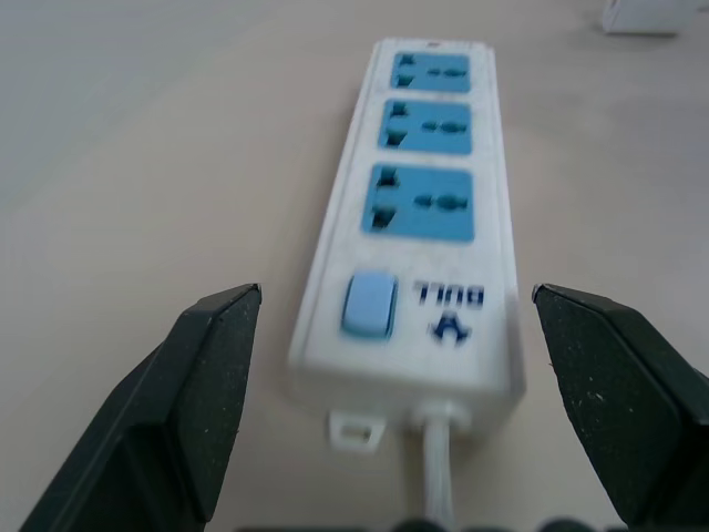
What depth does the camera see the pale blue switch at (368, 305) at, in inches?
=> Approximately 4.2 inches
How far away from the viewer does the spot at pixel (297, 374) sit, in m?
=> Approximately 0.104 meters
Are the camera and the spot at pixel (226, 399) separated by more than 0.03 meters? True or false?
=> True
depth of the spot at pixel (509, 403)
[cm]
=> Approximately 9.8 centimeters
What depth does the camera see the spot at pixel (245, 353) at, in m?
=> Approximately 0.094 meters
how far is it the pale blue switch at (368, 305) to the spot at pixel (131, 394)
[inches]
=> Approximately 2.2 inches
